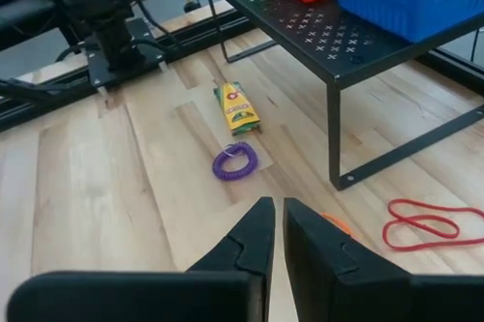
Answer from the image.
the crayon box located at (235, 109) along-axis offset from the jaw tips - 0.30 metres
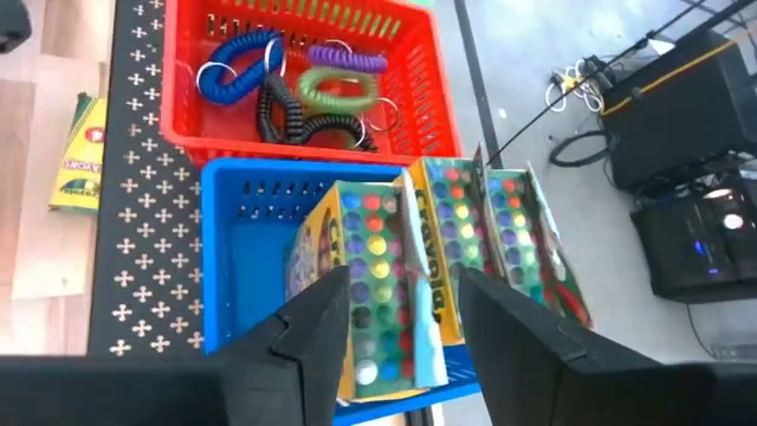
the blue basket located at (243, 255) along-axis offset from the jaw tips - 0.09 metres
